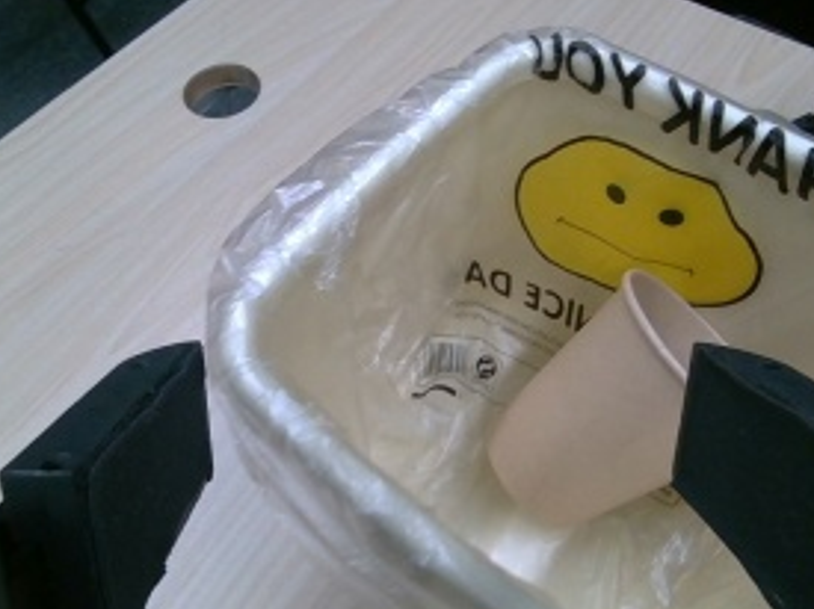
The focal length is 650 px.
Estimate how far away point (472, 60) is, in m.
0.20
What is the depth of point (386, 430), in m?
0.27
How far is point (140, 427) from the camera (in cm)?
7.7
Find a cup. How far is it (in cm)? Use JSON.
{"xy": [581, 447], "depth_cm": 22.8}
